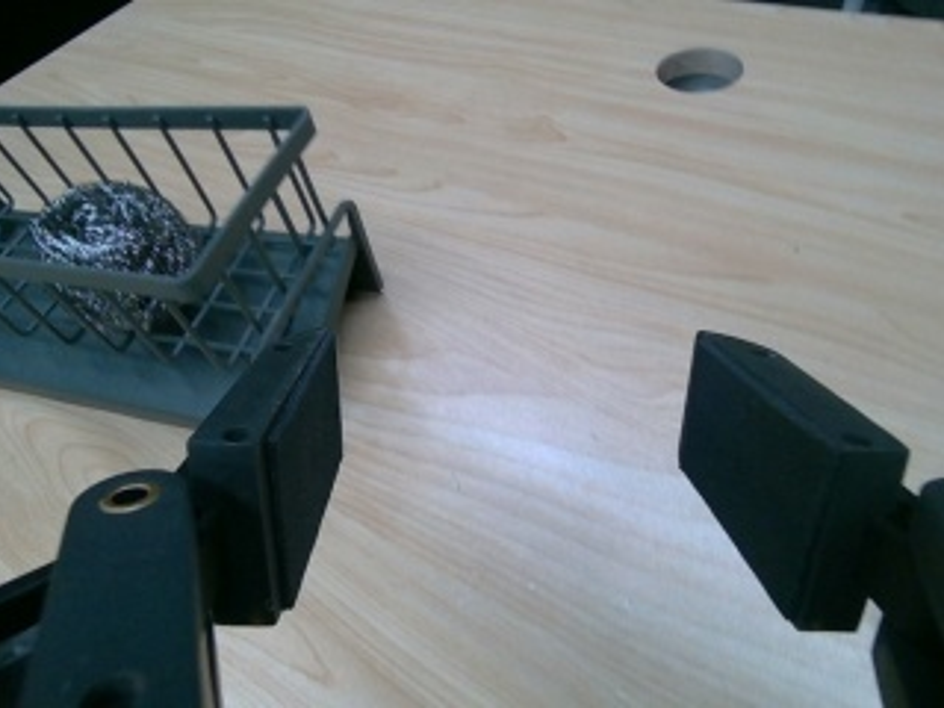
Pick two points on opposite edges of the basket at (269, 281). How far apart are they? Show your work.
True span ≈ 13.1 cm
Edge pixels: (106, 404), (108, 107)
Span in pixels = sqrt((108 - 106)^2 + (404 - 107)^2) = 297 px
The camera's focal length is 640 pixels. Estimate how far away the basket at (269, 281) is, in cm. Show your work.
Distance from the camera = focal length * true span / span in pixels = 640 * 13.1 / 297 = 28.2 cm
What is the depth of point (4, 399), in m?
0.32
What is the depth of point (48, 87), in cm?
53.4
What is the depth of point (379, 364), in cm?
29.2
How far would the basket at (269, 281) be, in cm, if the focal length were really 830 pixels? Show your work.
Distance from the camera = focal length * true span / span in pixels = 830 * 13.1 / 297 = 36.6 cm
